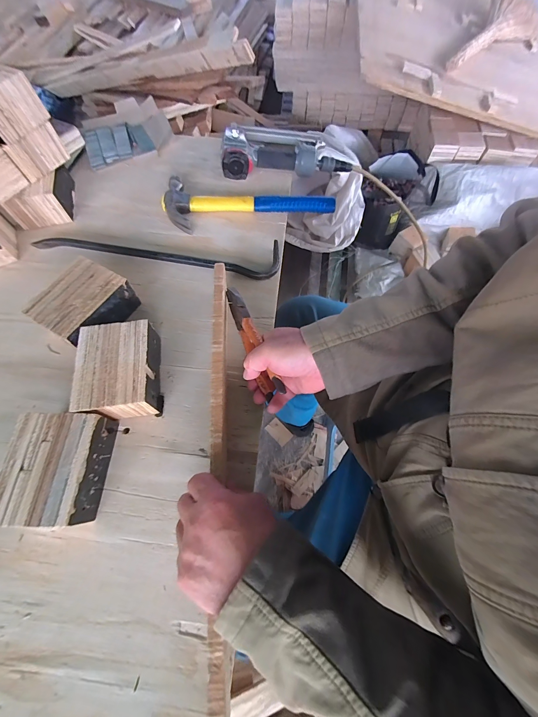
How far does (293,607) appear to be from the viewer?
0.739 feet

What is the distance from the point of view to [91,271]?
1.405ft

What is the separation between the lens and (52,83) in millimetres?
1113

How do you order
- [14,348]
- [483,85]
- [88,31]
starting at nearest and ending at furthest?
[14,348] → [483,85] → [88,31]

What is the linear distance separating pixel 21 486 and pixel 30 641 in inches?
6.82

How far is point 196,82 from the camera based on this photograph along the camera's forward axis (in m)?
0.77

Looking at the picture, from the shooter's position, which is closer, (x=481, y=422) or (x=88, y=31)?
(x=481, y=422)

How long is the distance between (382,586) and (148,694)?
28.1cm

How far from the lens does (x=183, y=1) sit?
139.5cm

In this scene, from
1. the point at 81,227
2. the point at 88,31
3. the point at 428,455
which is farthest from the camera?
the point at 88,31

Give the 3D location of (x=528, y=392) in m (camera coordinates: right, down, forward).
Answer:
(0.152, 0.020, 0.167)

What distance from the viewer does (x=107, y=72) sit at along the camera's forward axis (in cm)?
90.3

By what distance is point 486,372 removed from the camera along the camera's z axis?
189 millimetres

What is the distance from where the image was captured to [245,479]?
369 mm

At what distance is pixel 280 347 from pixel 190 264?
0.925 ft

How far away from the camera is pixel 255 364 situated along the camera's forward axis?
13.58 inches

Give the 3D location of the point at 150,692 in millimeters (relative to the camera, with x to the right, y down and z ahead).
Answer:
(-124, 349, 297)

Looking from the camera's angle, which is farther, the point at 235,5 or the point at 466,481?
the point at 235,5

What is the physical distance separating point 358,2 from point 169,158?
1.27 metres

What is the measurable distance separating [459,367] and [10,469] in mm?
460

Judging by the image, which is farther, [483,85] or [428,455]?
[483,85]

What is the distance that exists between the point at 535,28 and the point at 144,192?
1.88 meters

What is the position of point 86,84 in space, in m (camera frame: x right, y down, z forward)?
(-0.644, -0.970, 1.007)
